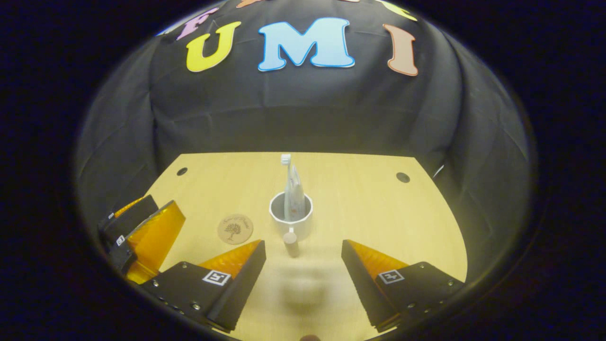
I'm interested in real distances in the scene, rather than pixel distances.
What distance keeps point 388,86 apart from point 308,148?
1.452 feet

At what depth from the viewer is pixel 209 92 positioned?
483 millimetres

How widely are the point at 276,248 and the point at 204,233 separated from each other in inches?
7.30

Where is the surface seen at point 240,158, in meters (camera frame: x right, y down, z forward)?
(-0.245, -0.072, 0.547)

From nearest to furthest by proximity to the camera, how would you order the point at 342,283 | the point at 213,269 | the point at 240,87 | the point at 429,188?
the point at 213,269 → the point at 342,283 → the point at 429,188 → the point at 240,87

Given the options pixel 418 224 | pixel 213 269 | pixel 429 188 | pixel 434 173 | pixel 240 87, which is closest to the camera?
pixel 213 269

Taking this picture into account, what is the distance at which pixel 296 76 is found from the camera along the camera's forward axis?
43.9cm

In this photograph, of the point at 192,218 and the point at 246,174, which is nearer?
the point at 192,218

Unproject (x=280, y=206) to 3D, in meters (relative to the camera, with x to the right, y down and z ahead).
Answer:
(-0.044, 0.069, 0.281)

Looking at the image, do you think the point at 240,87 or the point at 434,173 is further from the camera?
the point at 434,173

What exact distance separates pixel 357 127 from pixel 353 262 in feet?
1.817

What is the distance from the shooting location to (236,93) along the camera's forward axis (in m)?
0.496

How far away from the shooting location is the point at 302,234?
267 millimetres

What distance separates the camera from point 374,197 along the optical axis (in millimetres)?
371

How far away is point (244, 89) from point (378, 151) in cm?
63.5

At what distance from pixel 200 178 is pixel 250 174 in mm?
195

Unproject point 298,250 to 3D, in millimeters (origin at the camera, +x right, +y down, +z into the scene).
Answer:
(-9, 144, 224)

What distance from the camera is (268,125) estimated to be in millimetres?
582

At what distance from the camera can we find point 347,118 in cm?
52.3

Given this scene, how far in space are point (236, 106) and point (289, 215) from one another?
55.2 centimetres

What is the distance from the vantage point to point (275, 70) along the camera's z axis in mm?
427

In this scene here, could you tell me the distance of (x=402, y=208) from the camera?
1.086ft

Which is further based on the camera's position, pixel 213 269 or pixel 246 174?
pixel 246 174
